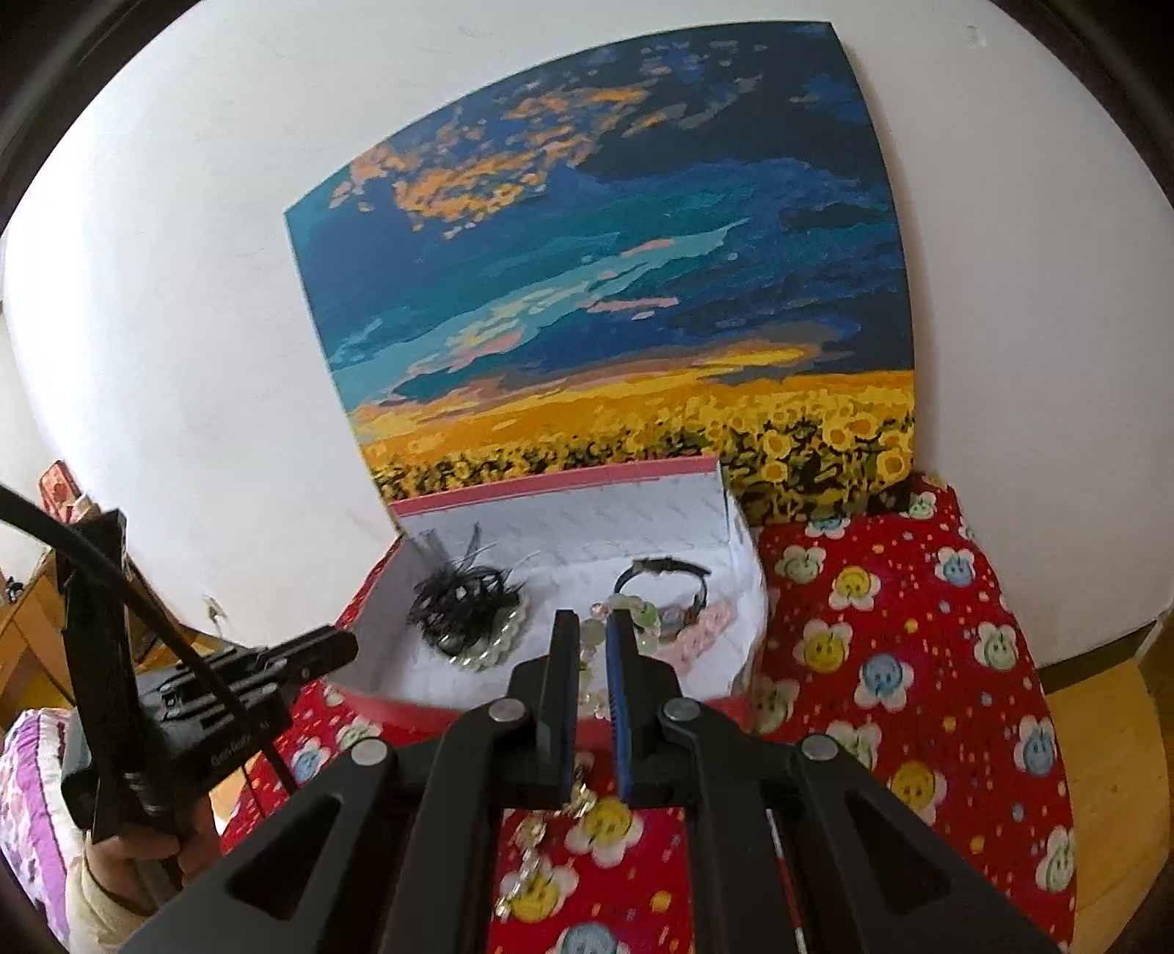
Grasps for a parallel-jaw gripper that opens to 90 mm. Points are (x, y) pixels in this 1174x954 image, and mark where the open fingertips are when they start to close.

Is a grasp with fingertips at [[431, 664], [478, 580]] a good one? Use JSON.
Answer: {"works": true}

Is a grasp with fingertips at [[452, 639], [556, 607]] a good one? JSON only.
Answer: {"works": false, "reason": "finger_hits_object"}

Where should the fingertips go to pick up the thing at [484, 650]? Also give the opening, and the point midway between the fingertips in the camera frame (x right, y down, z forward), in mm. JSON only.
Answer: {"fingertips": [[426, 651], [522, 584]], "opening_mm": 90, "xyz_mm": [-85, 81, 320]}

